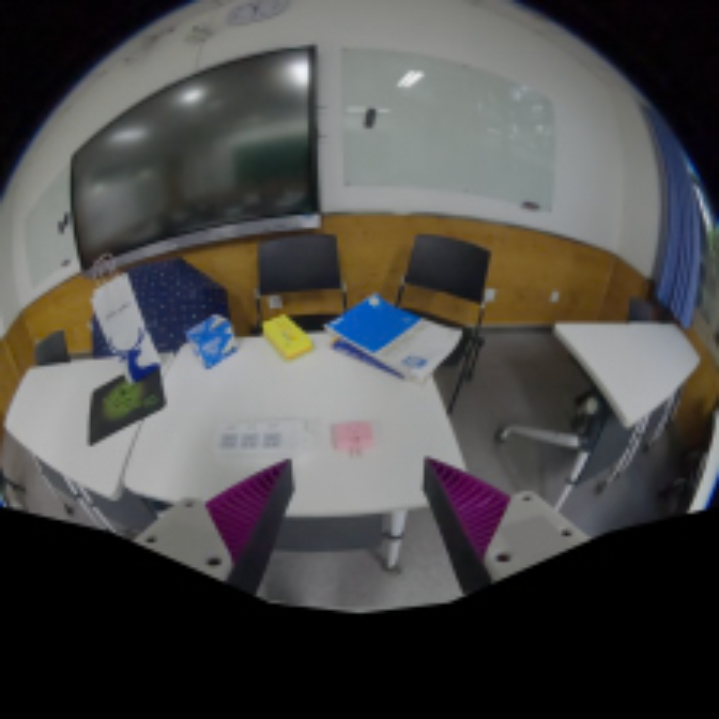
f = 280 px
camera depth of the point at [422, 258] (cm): 142.5
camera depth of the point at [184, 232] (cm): 129.1
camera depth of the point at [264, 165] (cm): 114.4
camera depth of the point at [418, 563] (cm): 90.7
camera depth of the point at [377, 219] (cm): 153.0
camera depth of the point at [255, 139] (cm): 103.1
